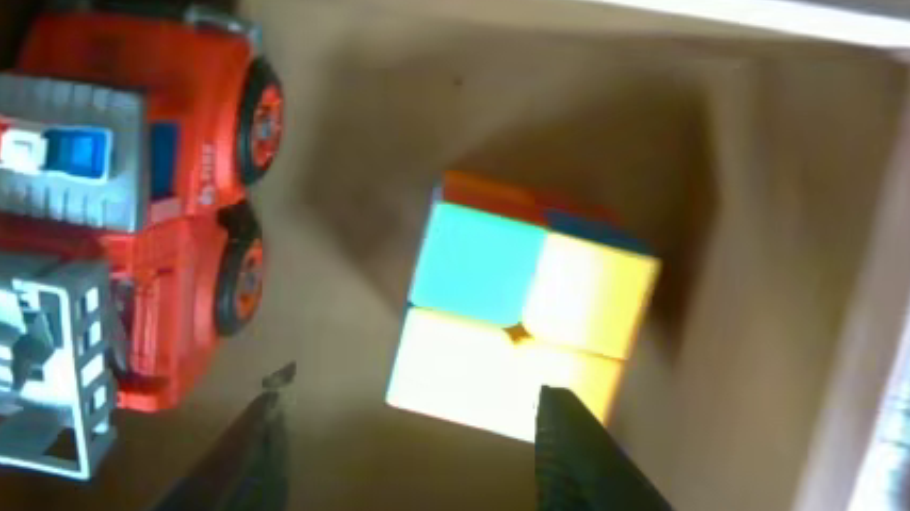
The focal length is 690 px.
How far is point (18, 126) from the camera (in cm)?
14.0
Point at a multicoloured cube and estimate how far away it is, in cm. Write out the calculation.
Position in the image: (533, 277)
Edges: (413, 285), (631, 344)
Size in pixels = sqrt((631 - 413)^2 + (344 - 285)^2) = 226 px
Physical size: about 5.1 cm
Distance from the camera = focal length * physical size / size in pixels = 690 * 5.1 / 226 = 15.6 cm
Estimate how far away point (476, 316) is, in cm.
15.8
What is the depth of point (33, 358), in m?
0.138
